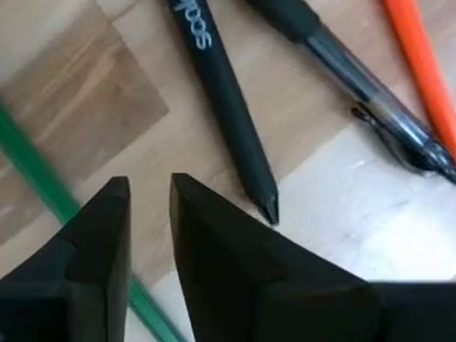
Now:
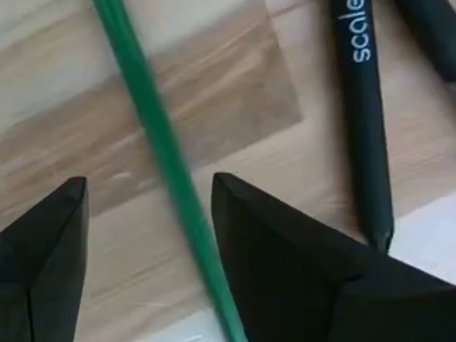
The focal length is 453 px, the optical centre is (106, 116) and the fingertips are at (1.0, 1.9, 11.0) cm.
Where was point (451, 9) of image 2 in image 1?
out of view
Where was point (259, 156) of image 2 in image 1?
[138, 155]
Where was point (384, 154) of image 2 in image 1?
[250, 124]
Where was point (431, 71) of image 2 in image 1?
[279, 35]
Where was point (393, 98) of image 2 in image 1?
[251, 68]
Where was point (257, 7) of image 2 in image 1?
[95, 15]
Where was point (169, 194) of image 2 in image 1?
[56, 216]
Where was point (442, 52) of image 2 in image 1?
[280, 18]
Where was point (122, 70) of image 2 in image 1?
out of view
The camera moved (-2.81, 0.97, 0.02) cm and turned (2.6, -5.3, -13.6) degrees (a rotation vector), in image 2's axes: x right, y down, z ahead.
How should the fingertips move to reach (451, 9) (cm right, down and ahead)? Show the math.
Match in image 1: out of view, so can't triangulate
Depth by eye ~ 12.5 cm
Right of the camera = (x - centre x) * depth / focal length = (451 - 106) * 12.5 / 453 = 9.5 cm
Down from the camera = (y - centre y) * depth / focal length = (9 - 116) * 12.5 / 453 = -3.0 cm
From the fingertips = (right, down, depth) - fingertips = (9.5, -3.0, 12.5) - (1.0, 1.9, 11.0) = (8.5, -4.9, 1.5) cm
Between the fingers? no
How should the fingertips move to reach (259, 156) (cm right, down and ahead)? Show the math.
Match in image 1: (138, 155)
Lens distortion: small
With the camera's turn undone = (138, 155) rotated by (-2.6, 5.3, 13.6) degrees = (168, 188)
Disparity in x = 168 - 259 = -91 px
Pixels from centre = 168 - 106 = 62 px
Depth = (focal length * move right - pixels from centre * move ahead) / disparity = (453 * (-2.81) - 62 * 0.02) / (-91) = (-1272.93 - 1.24) / (-91) = -1274.17 / (-91) = 14.0 cm
Right of the camera = (x - centre x) * depth / focal length = (259 - 106) * 14.0 / 453 = 4.7 cm
Down from the camera = (y - centre y) * depth / focal length = (156 - 116) * 14.0 / 453 = 1.2 cm
From the fingertips = (right, down, depth) - fingertips = (4.7, 1.2, 14.0) - (1.0, 1.9, 11.0) = (3.7, -0.7, 3.0) cm
Between the fingers? no
